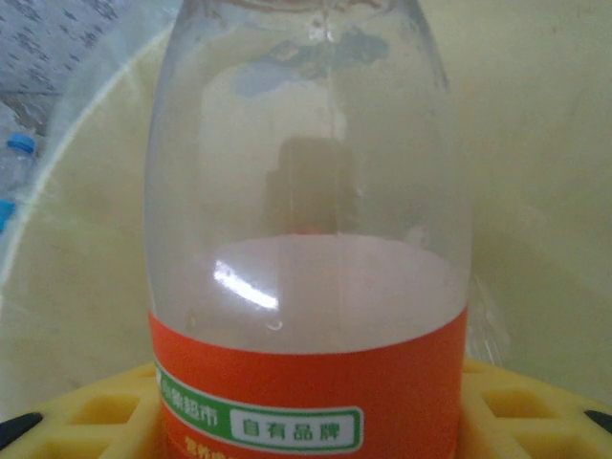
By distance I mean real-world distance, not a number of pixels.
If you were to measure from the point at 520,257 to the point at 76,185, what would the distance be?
28.1 centimetres

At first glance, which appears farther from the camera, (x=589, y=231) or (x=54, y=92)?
(x=54, y=92)

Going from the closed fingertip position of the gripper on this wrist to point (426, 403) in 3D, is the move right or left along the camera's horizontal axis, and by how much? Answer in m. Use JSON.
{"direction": "right", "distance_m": 0.016}

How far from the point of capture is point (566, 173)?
0.645 ft

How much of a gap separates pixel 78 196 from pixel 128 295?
5.0 centimetres

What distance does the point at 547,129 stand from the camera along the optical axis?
7.45 inches

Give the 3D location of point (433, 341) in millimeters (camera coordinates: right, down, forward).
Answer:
(19, 17, 56)

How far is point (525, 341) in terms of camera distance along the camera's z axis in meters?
0.297

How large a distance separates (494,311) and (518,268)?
0.266 feet

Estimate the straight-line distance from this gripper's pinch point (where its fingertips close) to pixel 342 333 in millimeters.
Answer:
47

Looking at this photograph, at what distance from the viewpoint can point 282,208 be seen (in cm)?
6.1

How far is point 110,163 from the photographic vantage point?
0.517 feet

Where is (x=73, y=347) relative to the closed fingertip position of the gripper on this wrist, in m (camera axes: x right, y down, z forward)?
(-0.089, 0.009, 0.046)

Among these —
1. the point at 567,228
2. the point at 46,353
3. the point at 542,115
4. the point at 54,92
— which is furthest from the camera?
the point at 54,92

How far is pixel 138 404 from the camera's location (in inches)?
2.70

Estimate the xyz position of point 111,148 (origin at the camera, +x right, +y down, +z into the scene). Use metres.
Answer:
(-0.083, -0.034, 0.156)

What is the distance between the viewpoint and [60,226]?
142 millimetres

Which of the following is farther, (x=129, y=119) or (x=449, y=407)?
(x=129, y=119)

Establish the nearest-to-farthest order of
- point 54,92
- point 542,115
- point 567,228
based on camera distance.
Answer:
point 542,115 → point 567,228 → point 54,92

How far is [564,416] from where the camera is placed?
0.199 feet

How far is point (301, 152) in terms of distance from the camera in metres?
0.064

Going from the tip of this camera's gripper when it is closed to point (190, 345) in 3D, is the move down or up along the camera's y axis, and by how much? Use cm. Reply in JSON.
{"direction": "up", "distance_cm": 1.8}

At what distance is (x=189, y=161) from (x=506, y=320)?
340mm

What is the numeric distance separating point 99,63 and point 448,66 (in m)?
0.512

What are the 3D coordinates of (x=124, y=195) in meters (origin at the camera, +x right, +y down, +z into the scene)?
(-0.082, -0.015, 0.166)

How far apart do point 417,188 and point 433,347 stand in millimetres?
28

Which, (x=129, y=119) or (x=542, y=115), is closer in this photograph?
(x=129, y=119)
